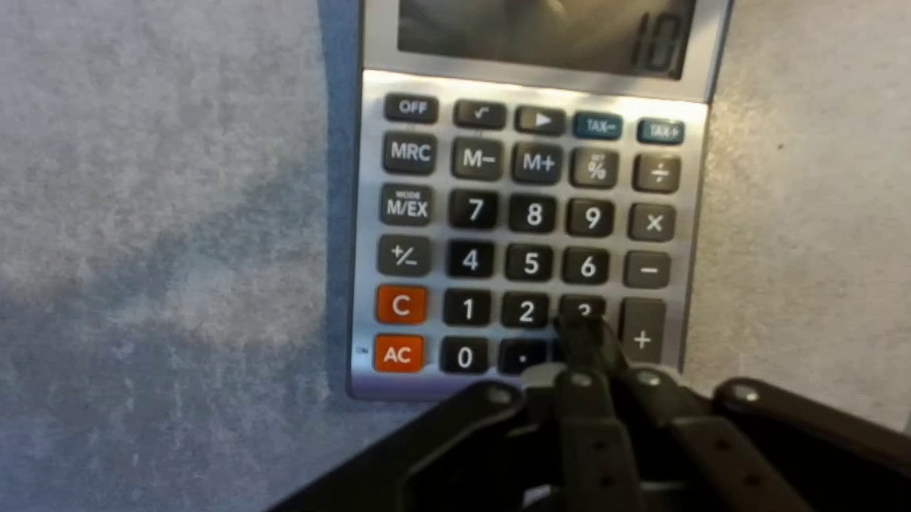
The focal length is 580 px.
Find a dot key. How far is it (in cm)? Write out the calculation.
Position in the image: (523, 357)
Endpoints: (499, 357), (546, 357)
Apparent size = 546 − 499 = 47 px
Physical size ≈ 1.4 cm
Depth = focal length × physical size / apparent size = 580 × 1.4 / 47 = 17.3 cm
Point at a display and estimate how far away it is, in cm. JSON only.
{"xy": [546, 37], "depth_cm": 16.1}
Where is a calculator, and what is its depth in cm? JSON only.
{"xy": [510, 236], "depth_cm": 16.9}
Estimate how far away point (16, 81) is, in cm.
16.1
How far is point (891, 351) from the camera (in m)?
0.206
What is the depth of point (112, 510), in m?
0.173
